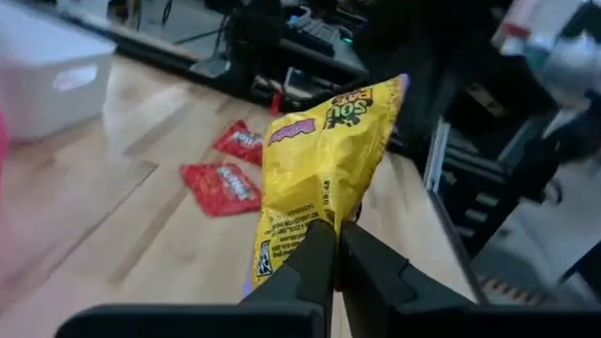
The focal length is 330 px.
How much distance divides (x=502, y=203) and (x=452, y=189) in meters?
0.107

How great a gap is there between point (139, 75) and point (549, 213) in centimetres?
358.0

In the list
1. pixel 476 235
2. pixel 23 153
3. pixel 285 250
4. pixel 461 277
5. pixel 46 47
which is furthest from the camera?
pixel 476 235

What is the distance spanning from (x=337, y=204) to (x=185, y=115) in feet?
1.410

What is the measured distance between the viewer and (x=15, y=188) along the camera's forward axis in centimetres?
27.8

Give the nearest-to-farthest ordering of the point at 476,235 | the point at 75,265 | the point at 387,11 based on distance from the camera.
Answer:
1. the point at 387,11
2. the point at 75,265
3. the point at 476,235

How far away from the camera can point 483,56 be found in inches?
7.13

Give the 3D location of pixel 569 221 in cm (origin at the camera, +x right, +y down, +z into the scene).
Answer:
(245.1, 47.4, 295.7)

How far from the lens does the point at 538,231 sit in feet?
8.932

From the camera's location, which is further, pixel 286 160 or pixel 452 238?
pixel 452 238

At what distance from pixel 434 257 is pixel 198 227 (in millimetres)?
266

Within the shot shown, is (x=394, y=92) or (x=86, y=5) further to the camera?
(x=86, y=5)

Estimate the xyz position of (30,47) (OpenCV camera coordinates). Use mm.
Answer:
(-331, -148, 414)

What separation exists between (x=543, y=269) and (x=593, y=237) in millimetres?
896

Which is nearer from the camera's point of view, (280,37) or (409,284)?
(409,284)

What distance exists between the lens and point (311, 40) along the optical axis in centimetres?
90.8

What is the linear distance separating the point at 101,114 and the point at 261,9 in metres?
0.293

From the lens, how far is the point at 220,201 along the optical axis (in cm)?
34.1

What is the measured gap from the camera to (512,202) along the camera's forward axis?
2.126ft

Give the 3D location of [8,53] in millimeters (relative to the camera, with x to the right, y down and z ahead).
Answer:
(-362, -144, 420)

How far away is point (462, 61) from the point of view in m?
0.179

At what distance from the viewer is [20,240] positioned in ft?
0.781

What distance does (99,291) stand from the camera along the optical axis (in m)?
0.225
